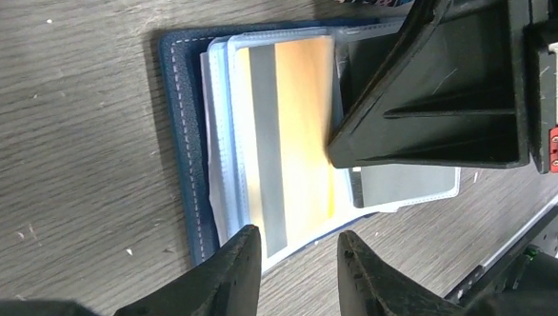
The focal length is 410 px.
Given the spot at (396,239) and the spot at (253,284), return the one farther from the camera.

the spot at (396,239)

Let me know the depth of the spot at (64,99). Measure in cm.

12.6 cm

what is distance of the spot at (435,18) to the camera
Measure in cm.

12.9 cm

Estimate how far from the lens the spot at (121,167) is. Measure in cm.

14.1 cm

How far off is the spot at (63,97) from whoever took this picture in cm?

12.6 cm

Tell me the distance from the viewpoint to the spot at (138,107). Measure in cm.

13.9 cm

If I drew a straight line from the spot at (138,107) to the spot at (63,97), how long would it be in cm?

2.2 cm

